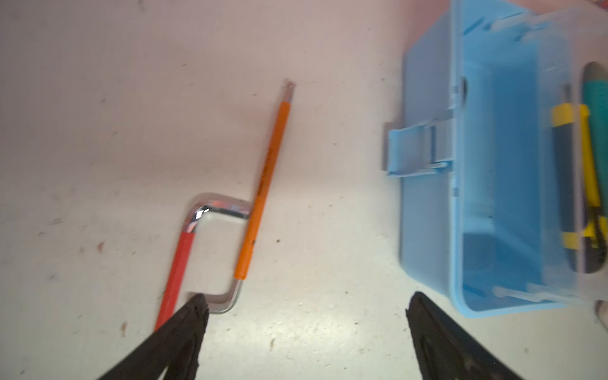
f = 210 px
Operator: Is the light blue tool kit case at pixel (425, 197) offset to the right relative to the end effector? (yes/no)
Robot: Yes
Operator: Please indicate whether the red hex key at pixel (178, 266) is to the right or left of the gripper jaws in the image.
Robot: left
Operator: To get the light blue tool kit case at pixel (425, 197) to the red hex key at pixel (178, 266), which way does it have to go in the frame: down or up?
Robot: down
